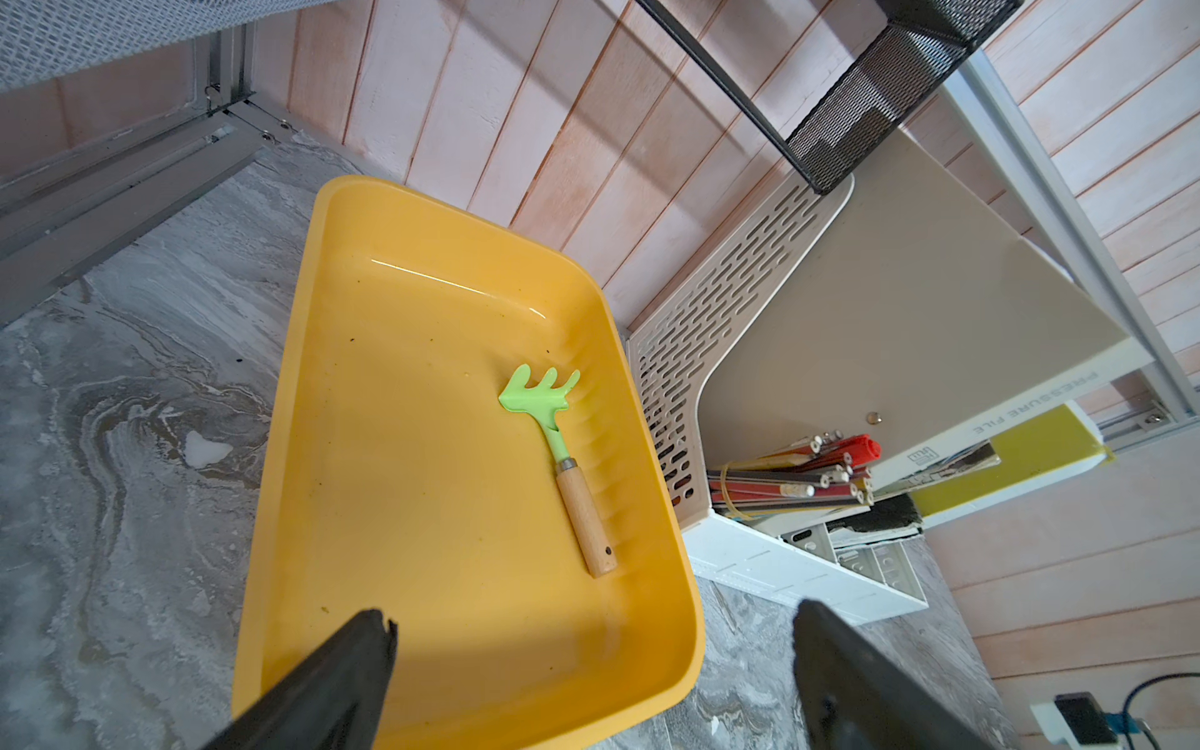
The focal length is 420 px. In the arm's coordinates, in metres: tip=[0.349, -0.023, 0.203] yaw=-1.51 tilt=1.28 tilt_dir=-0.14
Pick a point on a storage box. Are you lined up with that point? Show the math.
Storage box: pixel (421, 454)
Spot straight below the gripper: (382, 720)
Offset right in the picture ≈ -0.019 m (measured in the arm's xy plane; from this camera angle, the point appears right of the landing spot)
Offset up in the picture ≈ 0.139 m
Picture right, in the arm's axes = (cos(yaw), sin(yaw)) = (cos(-1.51), sin(-1.51)) = (0.061, -0.998)
Picture up, in the arm's axes = (-sin(yaw), cos(yaw)) = (0.998, 0.061)
Move = offset right × picture right + offset up × picture up = -0.019 × (0.061, -0.998) + 0.139 × (0.998, 0.061) = (0.138, 0.027) m
Target = tip + move = (0.349, -0.023) + (0.138, 0.027) = (0.487, 0.004) m
Distance to move = √(0.138² + 0.027²) = 0.141 m
Lined up (within 0.02 m)? 0.141 ≥ 0.02, so no
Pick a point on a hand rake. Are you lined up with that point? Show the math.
Hand rake: pixel (557, 448)
Spot straight below the gripper: (382, 720)
Offset right in the picture ≈ 0.084 m
Offset up in the picture ≈ 0.176 m
Picture right, in the arm's axes = (cos(yaw), sin(yaw)) = (cos(-1.51), sin(-1.51)) = (0.061, -0.998)
Picture up, in the arm's axes = (-sin(yaw), cos(yaw)) = (0.998, 0.061)
Move = offset right × picture right + offset up × picture up = 0.084 × (0.061, -0.998) + 0.176 × (0.998, 0.061) = (0.181, -0.073) m
Target = tip + move = (0.349, -0.023) + (0.181, -0.073) = (0.530, -0.096) m
Distance to move = √(0.181² + (-0.073)²) = 0.195 m
Lined up (within 0.02 m)? 0.195 ≥ 0.02, so no
